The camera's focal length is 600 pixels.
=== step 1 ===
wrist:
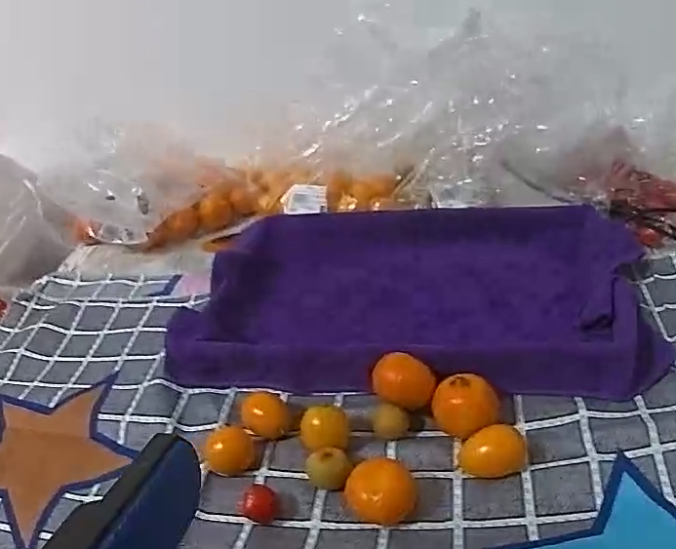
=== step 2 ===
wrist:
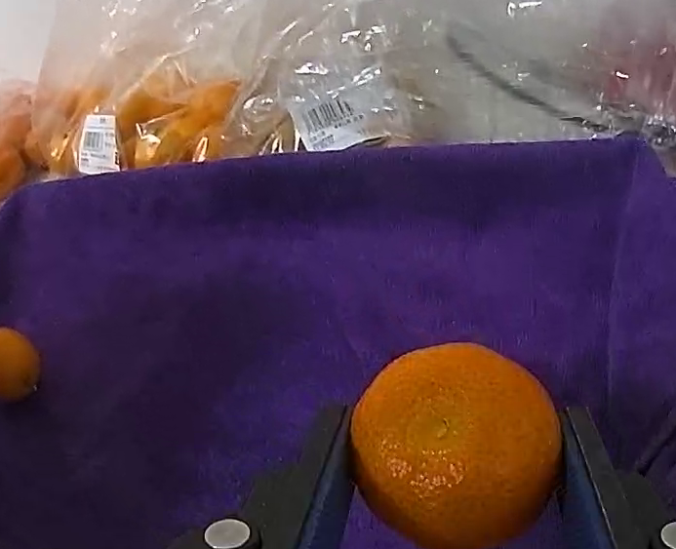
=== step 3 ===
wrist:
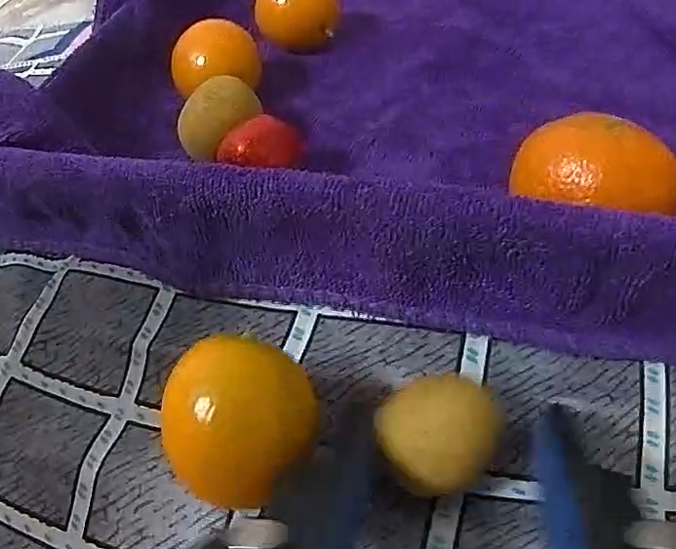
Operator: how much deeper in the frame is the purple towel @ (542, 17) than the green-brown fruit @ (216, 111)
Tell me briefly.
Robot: I'd say 43 mm.
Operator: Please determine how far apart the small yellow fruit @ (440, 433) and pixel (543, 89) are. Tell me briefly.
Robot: That's roughly 132 mm.
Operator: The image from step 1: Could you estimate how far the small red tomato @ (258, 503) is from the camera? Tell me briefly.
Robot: Around 342 mm.
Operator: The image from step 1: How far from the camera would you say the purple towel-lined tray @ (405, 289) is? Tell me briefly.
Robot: Estimated at 527 mm.
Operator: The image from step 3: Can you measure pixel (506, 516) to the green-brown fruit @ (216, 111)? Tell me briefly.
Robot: My estimate is 136 mm.
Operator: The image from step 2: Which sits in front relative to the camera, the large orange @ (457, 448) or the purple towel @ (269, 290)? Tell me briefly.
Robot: The large orange is closest.
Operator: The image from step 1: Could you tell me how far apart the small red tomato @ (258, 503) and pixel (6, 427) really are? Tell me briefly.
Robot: Somewhere around 261 mm.
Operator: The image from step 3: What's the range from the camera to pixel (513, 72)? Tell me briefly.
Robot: The camera is 196 mm from pixel (513, 72).
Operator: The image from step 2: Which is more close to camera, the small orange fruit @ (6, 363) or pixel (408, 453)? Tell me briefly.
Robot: Pixel (408, 453) is the nearer one.
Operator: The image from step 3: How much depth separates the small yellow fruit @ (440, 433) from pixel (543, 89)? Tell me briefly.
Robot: That's about 81 mm.
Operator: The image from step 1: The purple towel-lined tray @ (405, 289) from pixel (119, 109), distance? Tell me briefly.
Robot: Estimated: 485 mm.
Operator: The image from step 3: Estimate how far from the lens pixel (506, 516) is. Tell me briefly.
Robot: Somewhere near 110 mm.
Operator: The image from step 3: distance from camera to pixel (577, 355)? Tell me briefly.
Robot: Close to 129 mm.
